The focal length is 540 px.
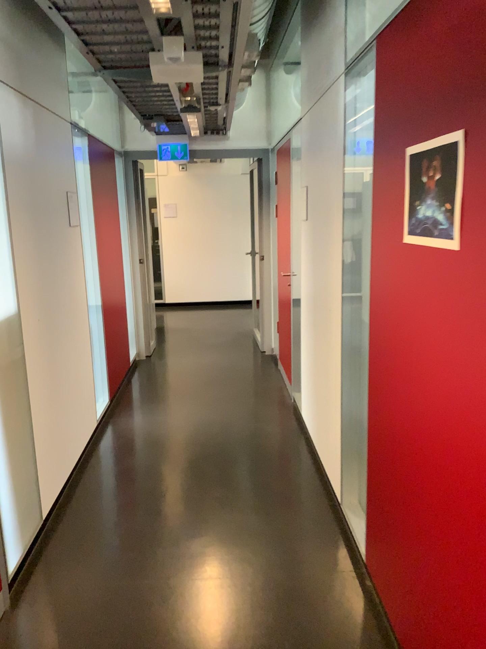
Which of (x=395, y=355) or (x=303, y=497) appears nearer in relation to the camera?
(x=395, y=355)

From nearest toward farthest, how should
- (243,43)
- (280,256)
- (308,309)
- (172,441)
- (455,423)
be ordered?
(455,423) < (243,43) < (308,309) < (172,441) < (280,256)

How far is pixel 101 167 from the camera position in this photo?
422 cm

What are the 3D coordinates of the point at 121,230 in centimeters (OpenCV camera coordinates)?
(-108, -78, 484)

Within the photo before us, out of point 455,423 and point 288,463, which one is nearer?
point 455,423

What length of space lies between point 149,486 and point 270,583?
1086 millimetres

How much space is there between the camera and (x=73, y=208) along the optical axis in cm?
341

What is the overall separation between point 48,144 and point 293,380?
249 centimetres

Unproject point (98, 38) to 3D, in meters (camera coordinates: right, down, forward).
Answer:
(-0.62, -1.21, 2.35)

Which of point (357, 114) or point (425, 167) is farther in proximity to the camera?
point (357, 114)

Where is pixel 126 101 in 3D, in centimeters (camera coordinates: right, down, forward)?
(-86, -161, 404)

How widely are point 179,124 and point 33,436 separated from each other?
3.09 m

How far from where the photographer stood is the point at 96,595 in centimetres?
226

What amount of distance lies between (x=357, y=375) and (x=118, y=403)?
2.59m

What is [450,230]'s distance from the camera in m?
1.33

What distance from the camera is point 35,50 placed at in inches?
114

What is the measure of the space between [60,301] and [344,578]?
2.07 metres

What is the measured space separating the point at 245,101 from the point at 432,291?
358 centimetres

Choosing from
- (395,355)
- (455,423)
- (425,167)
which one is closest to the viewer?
(455,423)

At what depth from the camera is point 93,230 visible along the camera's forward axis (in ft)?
13.1

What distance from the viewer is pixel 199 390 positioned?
479 centimetres

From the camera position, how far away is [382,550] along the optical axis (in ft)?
6.84

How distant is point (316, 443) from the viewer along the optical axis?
121 inches
